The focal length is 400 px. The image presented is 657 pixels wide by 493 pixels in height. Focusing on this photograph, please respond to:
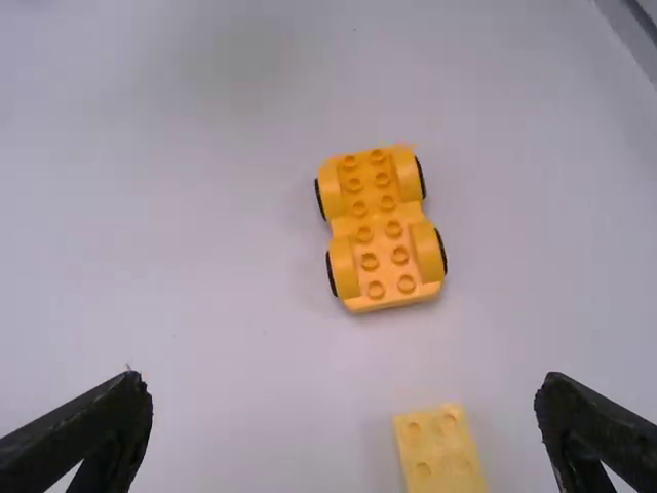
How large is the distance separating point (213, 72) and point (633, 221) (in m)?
0.309

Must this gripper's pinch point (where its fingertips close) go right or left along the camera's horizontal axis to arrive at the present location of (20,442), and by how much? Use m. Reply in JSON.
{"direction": "left", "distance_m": 0.050}

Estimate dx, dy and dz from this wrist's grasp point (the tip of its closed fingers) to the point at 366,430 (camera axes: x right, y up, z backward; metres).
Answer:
(0.014, -0.056, -0.105)

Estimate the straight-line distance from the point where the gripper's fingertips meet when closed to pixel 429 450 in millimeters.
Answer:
104

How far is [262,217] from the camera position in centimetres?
25.9

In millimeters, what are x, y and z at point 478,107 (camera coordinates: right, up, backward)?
(94, 95, -265)

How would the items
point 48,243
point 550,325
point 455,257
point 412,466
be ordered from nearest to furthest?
point 412,466 → point 550,325 → point 455,257 → point 48,243

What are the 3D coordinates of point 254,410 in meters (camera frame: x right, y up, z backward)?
(-0.044, -0.085, -0.213)

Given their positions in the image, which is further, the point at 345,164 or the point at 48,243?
the point at 48,243

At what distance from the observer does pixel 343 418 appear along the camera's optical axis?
8.04 inches

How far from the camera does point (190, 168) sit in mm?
285

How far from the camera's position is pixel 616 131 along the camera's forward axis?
0.241 metres

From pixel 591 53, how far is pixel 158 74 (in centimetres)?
32.6

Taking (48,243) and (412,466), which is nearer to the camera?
(412,466)

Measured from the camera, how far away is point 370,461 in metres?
0.195

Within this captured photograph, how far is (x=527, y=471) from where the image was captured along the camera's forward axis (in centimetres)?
18.3

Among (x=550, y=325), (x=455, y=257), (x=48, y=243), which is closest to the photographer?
(x=550, y=325)

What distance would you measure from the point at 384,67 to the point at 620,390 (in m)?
0.247

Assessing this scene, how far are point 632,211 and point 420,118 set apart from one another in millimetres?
136

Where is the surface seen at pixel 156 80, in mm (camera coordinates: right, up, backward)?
(-149, 140, -327)

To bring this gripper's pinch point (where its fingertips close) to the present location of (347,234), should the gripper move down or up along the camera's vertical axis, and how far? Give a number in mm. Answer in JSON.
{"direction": "up", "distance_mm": 43}

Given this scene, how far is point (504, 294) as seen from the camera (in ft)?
0.706

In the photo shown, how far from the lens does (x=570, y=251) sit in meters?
0.218

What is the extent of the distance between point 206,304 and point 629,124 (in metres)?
0.279

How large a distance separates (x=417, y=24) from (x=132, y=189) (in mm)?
245

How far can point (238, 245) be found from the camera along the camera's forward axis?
254mm
